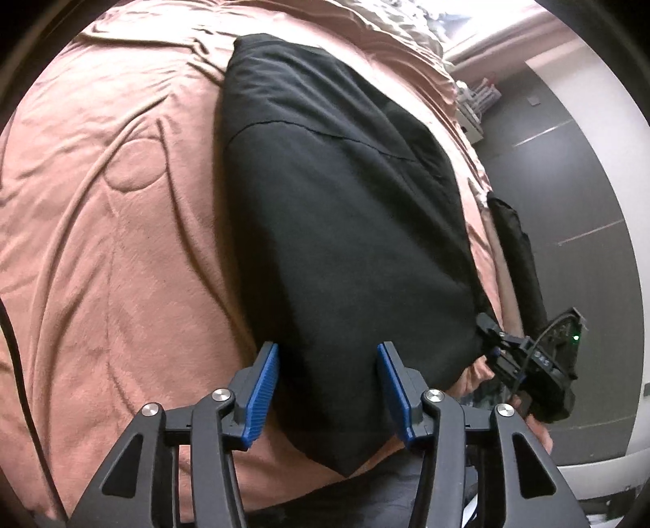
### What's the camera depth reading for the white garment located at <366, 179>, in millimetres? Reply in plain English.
This photo doesn't show any white garment.

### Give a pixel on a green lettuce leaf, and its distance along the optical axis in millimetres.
No green lettuce leaf in view, so I can't say.

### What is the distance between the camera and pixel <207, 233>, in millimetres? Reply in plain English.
The camera is 147 mm from pixel <207, 233>.

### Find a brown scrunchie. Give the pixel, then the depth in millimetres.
I'd need a view that shows the brown scrunchie, and this one doesn't.

